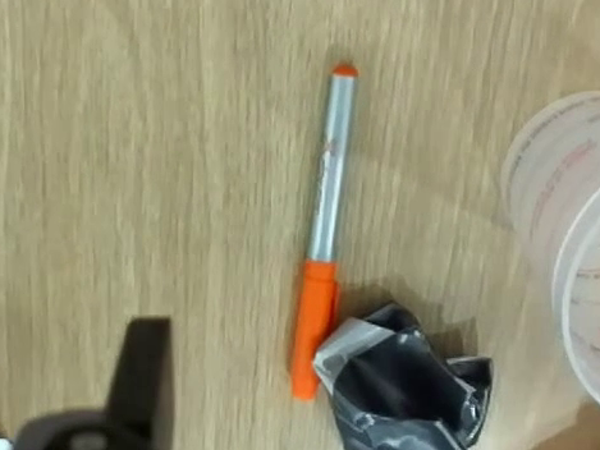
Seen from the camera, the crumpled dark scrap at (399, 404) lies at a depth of 37.4 centimeters.
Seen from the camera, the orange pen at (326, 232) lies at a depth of 35.9 centimeters.
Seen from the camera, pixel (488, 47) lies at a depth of 35.0 centimeters.
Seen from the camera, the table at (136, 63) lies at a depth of 33.4 centimeters.
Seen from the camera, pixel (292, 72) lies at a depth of 34.3 centimeters.
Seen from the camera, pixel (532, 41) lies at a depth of 35.1 centimeters.
